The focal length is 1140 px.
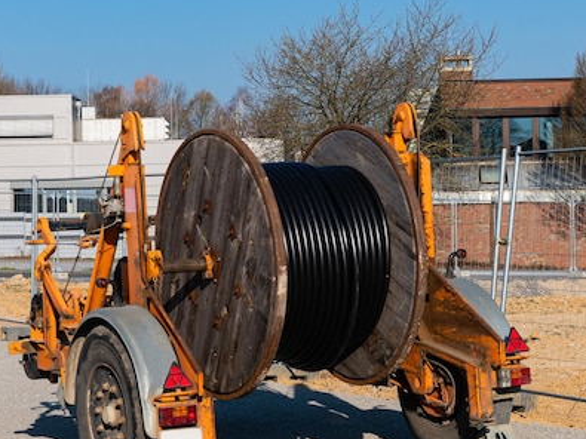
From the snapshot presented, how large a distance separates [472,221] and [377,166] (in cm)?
784

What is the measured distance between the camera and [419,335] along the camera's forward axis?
7780 mm

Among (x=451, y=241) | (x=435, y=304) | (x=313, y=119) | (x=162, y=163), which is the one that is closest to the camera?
(x=435, y=304)

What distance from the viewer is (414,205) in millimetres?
7051

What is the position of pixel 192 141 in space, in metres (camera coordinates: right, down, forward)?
(-0.65, -0.50, 7.27)

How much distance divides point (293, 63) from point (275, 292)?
22.6 m

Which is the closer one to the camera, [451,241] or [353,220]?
[353,220]

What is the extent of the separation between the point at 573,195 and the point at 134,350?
33.2 feet

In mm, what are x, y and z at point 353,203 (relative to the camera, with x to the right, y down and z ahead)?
(382, -98, 7195)

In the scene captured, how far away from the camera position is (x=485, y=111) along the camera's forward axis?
3913 cm

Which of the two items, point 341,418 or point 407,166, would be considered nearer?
point 407,166

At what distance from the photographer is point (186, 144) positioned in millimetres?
7343

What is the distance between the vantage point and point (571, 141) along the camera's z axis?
121ft

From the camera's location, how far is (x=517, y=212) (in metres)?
16.3

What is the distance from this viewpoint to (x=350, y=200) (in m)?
7.21

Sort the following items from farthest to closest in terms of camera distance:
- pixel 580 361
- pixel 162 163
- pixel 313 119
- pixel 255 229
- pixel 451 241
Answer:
pixel 162 163, pixel 313 119, pixel 451 241, pixel 580 361, pixel 255 229

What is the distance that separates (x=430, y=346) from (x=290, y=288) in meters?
1.35

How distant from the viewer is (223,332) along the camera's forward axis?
22.4ft

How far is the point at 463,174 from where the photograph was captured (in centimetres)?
1538

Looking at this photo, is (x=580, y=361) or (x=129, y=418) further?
(x=580, y=361)

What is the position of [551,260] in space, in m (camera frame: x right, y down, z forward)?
(3.38, 0.54, 15.11)

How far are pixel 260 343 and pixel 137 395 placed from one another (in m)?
0.78

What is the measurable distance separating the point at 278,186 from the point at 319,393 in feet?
14.3
